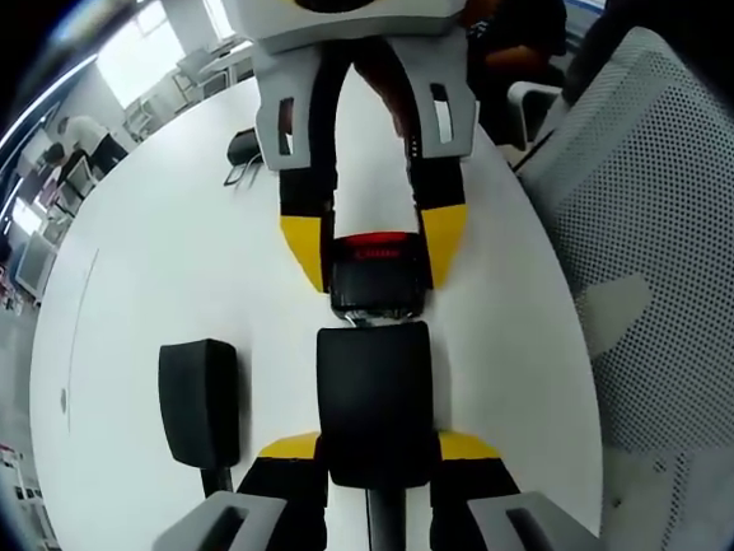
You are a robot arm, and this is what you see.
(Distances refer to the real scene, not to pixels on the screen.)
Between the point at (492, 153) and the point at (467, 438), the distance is 21 centimetres.
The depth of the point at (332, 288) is 13 centimetres.
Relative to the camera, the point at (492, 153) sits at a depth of 20 centimetres.
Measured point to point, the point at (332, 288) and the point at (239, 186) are 16 centimetres apart.
